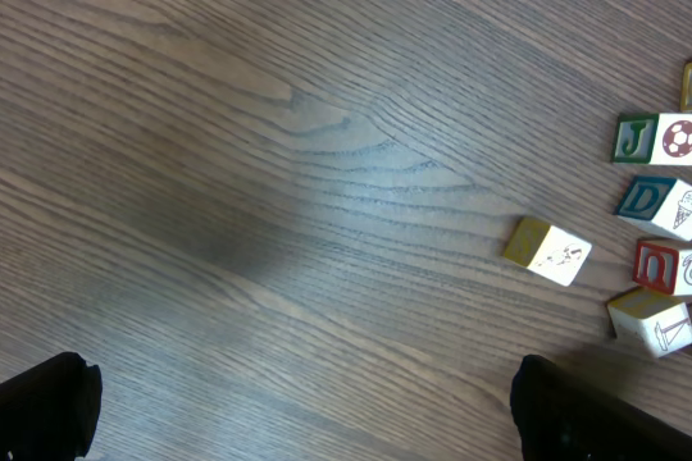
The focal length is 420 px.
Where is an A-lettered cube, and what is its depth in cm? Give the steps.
Location: (650, 314)
Edges: (638, 288), (664, 353)
Apparent size = sqrt((664 - 638)^2 + (353 - 288)^2) = 70 px
Physical size: about 4.4 cm
Depth = focal length * physical size / apparent size = 420 * 4.4 / 70 = 26.4 cm
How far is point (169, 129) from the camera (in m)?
0.255
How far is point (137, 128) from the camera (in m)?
0.254
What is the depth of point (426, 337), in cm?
29.1
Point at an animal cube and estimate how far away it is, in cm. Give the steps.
Location: (543, 249)
Edges: (536, 272), (558, 228)
Apparent size = sqrt((558 - 536)^2 + (272 - 228)^2) = 49 px
Physical size: about 2.9 cm
Depth = focal length * physical size / apparent size = 420 * 2.9 / 49 = 24.9 cm
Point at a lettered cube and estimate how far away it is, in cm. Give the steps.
Location: (667, 258)
Edges: (666, 240), (666, 293)
Apparent size = 293 - 240 = 53 px
Physical size: about 3.5 cm
Depth = focal length * physical size / apparent size = 420 * 3.5 / 53 = 27.7 cm
